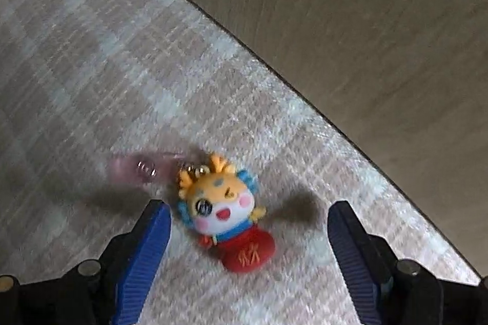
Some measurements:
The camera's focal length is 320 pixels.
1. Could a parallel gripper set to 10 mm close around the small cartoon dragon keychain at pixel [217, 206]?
No
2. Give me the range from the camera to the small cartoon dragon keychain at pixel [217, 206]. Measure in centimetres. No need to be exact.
12
